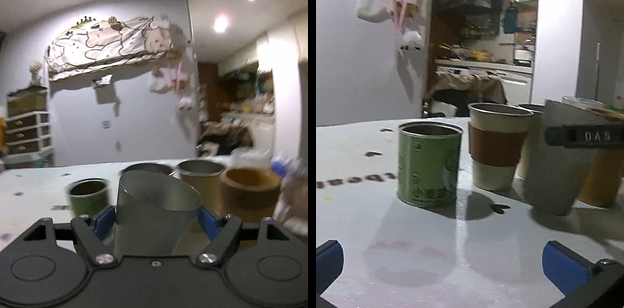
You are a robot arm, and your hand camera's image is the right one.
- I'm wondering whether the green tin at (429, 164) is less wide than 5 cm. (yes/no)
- No.
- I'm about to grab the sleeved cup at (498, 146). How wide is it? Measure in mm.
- 66 mm.
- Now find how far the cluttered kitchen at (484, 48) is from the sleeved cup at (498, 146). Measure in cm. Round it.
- 320 cm.
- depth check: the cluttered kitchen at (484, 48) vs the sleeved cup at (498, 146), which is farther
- The cluttered kitchen.
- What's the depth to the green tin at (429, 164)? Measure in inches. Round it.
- 12 in.
